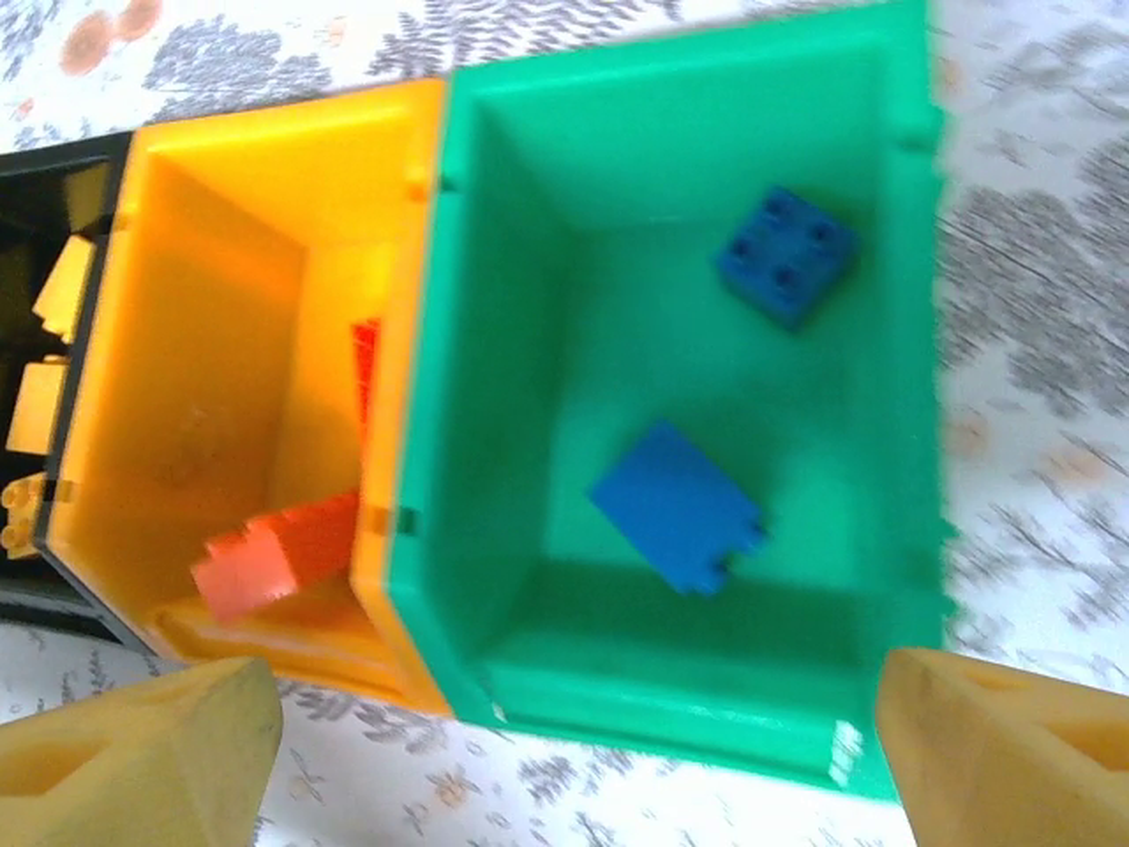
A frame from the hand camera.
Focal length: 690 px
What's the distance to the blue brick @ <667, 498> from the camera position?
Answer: 19.0 cm
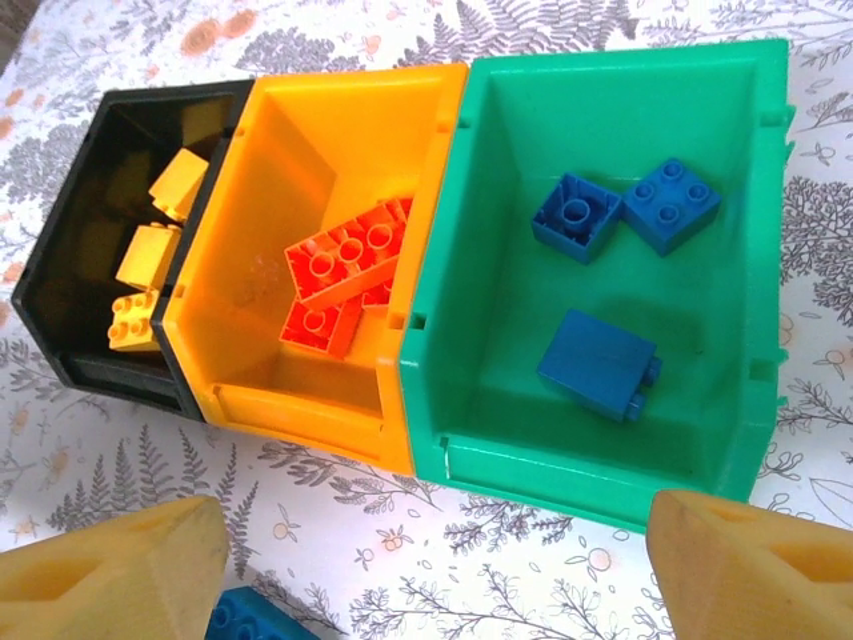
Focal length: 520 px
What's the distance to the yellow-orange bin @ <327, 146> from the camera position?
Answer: 30.2 cm
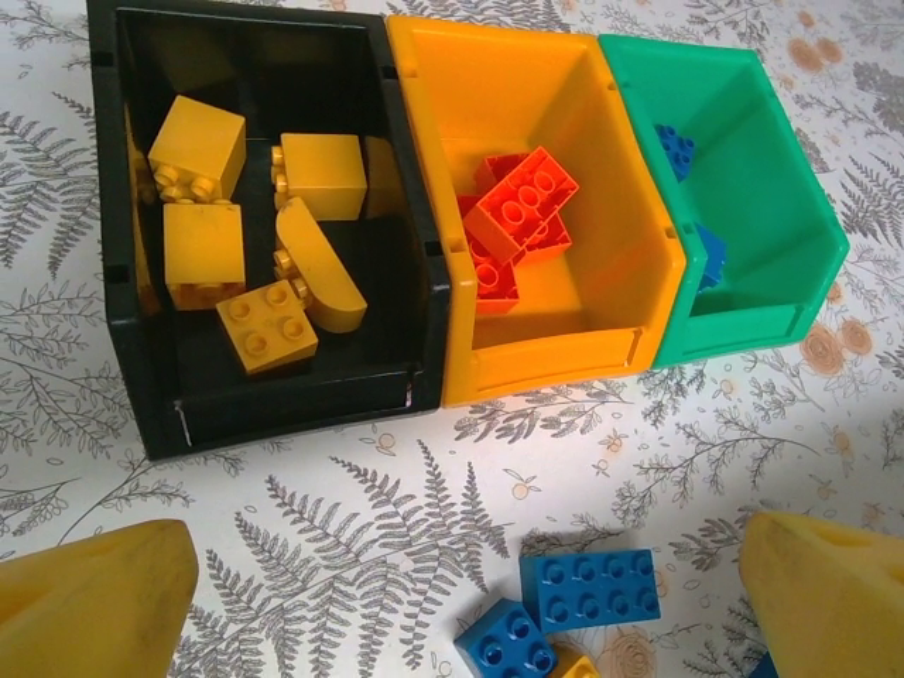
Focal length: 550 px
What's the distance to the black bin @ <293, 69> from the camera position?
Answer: 25.9 cm
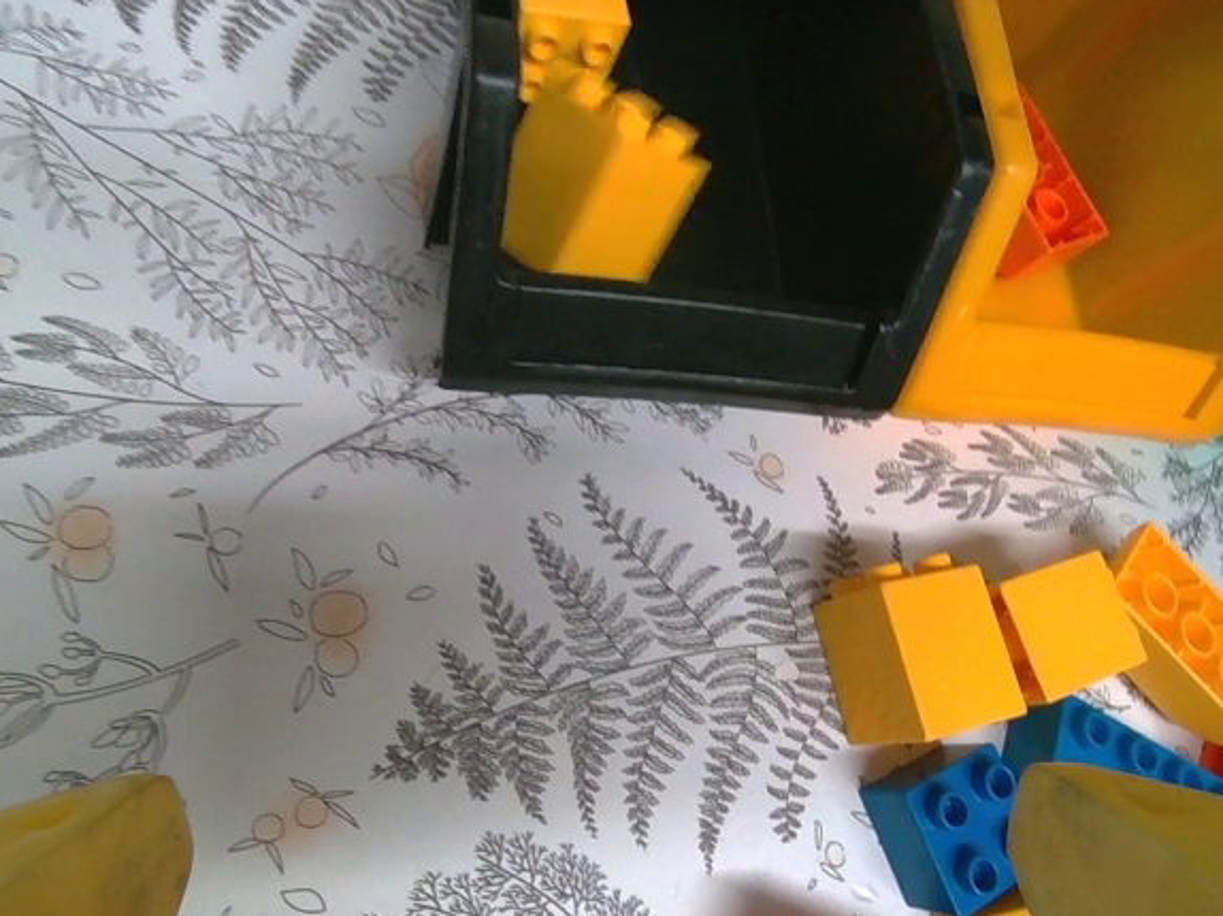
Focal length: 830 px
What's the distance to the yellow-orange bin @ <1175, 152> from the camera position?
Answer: 26.2 cm
